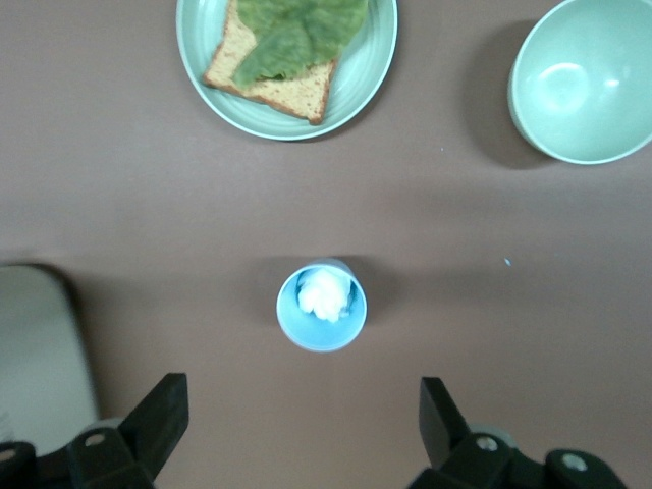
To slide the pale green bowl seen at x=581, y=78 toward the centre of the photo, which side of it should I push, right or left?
right
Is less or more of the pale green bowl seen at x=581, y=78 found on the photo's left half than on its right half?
less
